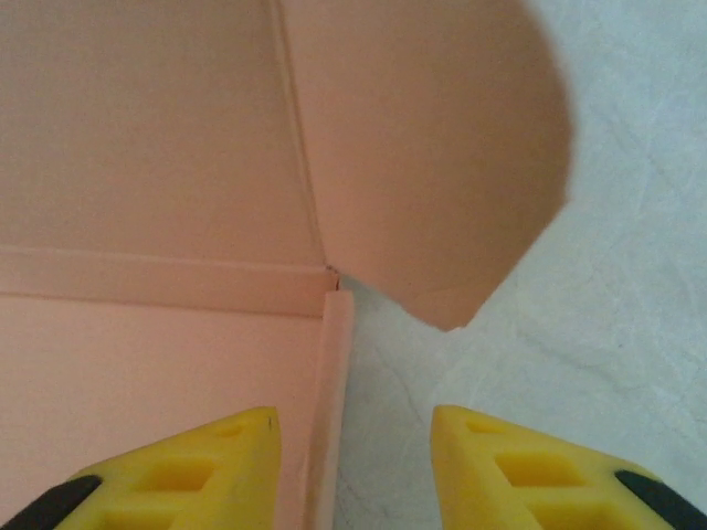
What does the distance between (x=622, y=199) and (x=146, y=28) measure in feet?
0.549

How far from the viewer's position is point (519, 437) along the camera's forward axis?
74mm

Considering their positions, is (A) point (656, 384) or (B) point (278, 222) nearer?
(B) point (278, 222)

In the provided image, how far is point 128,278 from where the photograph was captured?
5.37 inches

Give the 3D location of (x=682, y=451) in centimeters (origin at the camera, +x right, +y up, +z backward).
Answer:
(10.7, -5.9, -13.8)

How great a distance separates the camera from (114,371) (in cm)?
14.9

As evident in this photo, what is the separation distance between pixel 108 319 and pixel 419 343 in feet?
0.362

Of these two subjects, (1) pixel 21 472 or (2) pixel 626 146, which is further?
(2) pixel 626 146

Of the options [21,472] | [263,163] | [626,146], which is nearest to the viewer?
[263,163]

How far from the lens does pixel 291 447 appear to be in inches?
5.51

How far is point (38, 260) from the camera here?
0.131 meters

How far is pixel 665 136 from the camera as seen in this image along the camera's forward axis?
170 mm

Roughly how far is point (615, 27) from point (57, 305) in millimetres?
252

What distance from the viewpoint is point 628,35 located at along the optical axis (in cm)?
18.4

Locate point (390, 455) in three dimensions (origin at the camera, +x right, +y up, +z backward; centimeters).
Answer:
(1.4, -6.1, -14.0)

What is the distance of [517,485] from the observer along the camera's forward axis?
0.238ft

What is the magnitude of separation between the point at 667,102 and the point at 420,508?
0.182 m
